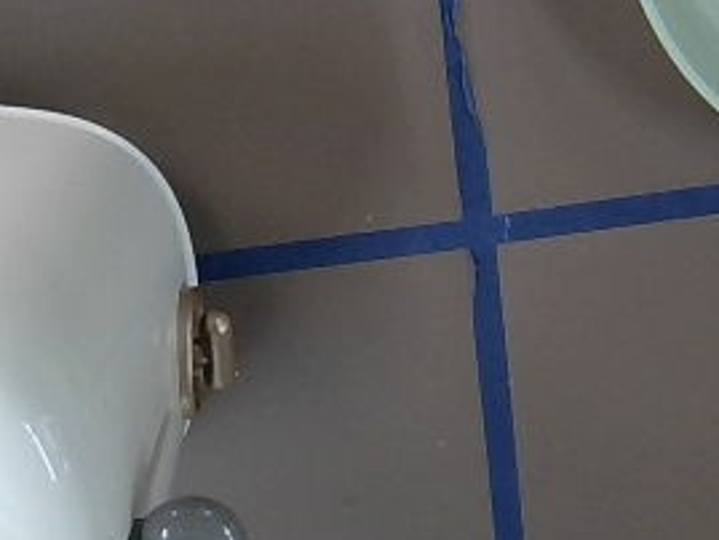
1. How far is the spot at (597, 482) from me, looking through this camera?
around 43.1 centimeters
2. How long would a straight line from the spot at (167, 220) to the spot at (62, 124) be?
around 4.2 centimeters
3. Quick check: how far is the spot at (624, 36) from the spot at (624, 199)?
around 5.2 centimeters
